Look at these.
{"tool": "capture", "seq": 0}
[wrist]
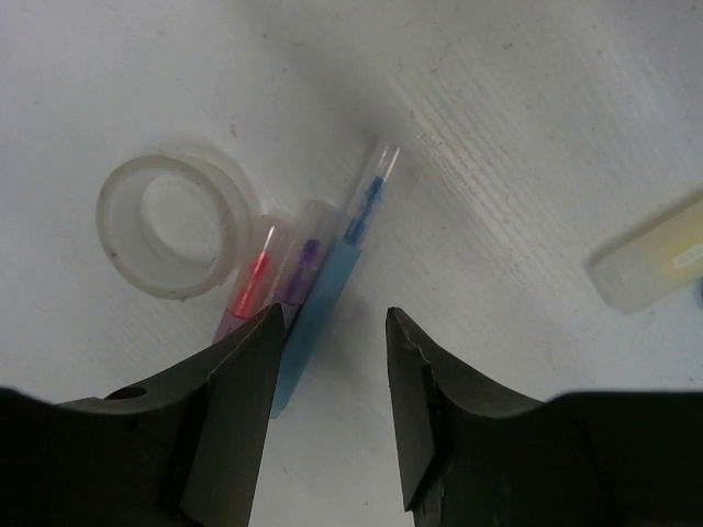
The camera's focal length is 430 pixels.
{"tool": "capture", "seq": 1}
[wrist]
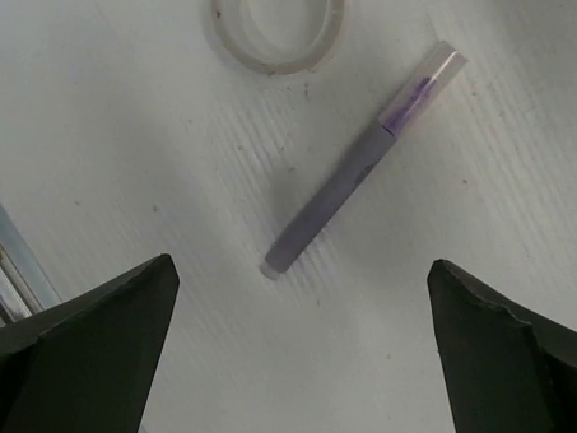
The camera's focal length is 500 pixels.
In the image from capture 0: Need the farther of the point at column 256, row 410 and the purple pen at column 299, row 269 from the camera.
the purple pen at column 299, row 269
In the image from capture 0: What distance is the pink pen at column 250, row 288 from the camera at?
approx. 16.6 centimetres
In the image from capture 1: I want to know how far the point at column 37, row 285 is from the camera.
approx. 25.7 centimetres
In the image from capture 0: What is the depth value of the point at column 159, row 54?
approx. 15.0 centimetres
